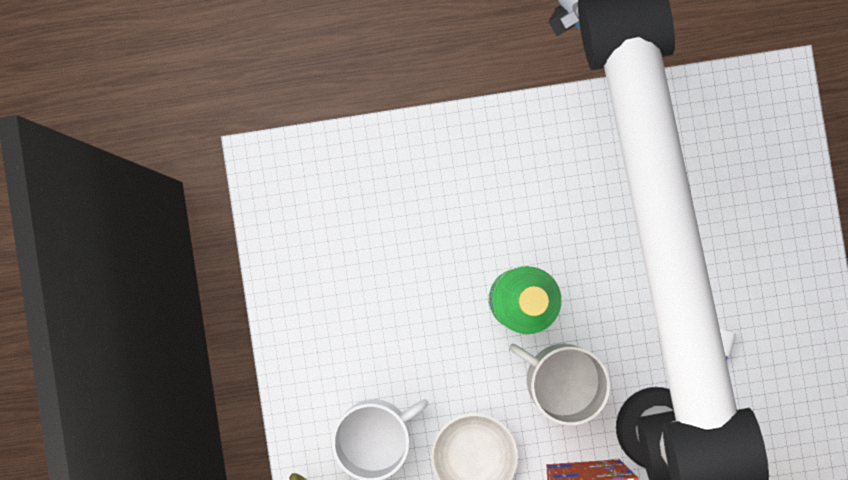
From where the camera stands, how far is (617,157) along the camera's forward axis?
183.5 centimetres

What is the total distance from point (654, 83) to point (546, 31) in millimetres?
1003

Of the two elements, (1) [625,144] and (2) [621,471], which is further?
(2) [621,471]

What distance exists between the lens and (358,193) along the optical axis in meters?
1.84

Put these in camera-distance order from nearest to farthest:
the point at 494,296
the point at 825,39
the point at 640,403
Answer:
the point at 494,296 → the point at 640,403 → the point at 825,39

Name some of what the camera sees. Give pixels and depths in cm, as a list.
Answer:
- bowl (474,450): 182.2 cm
- mug (373,438): 182.4 cm

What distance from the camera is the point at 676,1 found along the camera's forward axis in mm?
2447

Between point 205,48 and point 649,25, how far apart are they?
115.3 centimetres

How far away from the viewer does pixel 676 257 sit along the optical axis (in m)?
1.43

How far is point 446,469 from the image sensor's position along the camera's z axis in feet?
5.96

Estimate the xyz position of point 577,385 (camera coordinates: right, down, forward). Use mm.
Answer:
(189, 179, 1823)

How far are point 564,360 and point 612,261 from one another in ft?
0.45

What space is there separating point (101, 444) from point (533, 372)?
0.50m

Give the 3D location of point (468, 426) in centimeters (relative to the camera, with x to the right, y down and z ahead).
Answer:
(5.5, 22.9, 181.9)

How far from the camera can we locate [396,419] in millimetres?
1824

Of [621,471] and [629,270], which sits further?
[629,270]

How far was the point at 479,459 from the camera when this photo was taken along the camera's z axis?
1.82 m

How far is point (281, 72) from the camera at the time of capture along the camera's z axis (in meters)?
2.45
